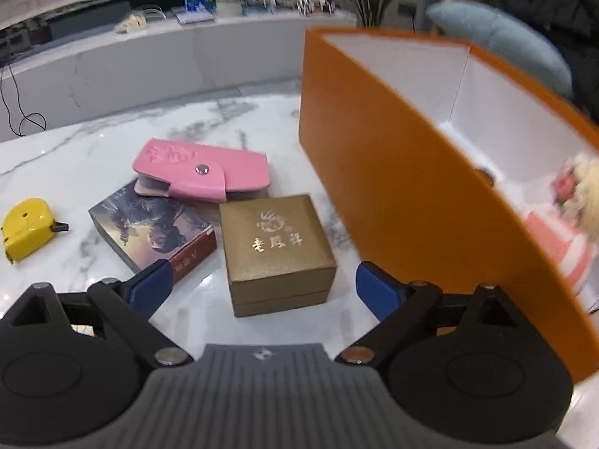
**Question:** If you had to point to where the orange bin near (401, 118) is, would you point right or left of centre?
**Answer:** right

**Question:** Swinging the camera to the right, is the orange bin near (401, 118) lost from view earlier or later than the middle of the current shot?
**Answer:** later

